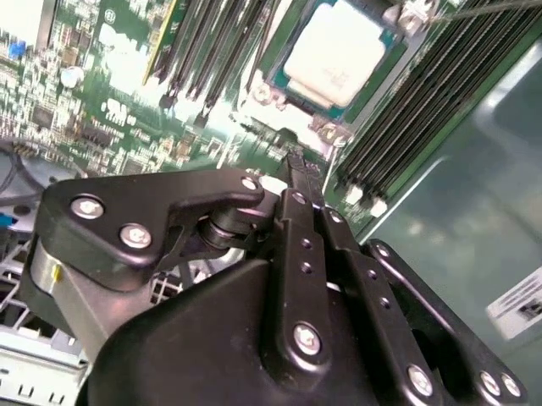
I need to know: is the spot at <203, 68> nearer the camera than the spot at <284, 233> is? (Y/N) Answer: N
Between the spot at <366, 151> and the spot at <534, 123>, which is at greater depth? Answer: the spot at <366, 151>
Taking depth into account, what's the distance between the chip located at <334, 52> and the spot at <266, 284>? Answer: 5.5 inches
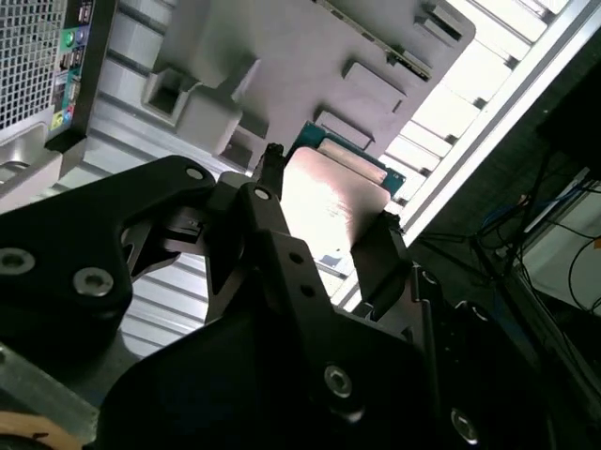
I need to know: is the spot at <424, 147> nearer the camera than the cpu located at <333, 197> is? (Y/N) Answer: N
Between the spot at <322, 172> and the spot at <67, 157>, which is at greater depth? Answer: the spot at <67, 157>
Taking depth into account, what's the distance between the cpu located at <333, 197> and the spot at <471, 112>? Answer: 10.3 inches
